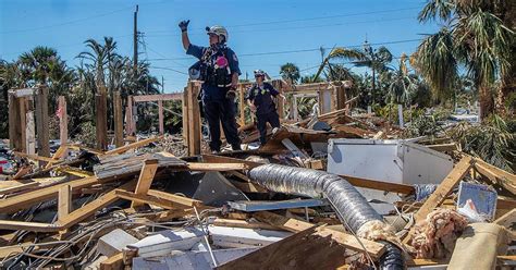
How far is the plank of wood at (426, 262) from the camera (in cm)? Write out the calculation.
Opposite edges: (409, 262), (448, 262)
Actual span ≈ 24.3 cm
Apparent span = 448 - 409 = 39 px
Focal length ≈ 530 px
Distance from the camera = focal length × actual span / apparent span = 530 × 24.3 / 39 = 330.2 cm
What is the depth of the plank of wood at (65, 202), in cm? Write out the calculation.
Opposite edges: (65, 185), (64, 217)
Actual span ≈ 29.6 cm
Apparent span = √((65 - 64)² + (217 - 185)²) = 32 px
Distance from the camera = focal length × actual span / apparent span = 530 × 29.6 / 32 = 490.2 cm
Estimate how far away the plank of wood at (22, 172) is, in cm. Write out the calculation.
Opposite edges: (12, 179), (30, 166)
Actual span ≈ 31.2 cm
Apparent span = √((30 - 12)² + (179 - 166)²) = 22 px
Distance from the camera = focal length × actual span / apparent span = 530 × 31.2 / 22 = 751.6 cm
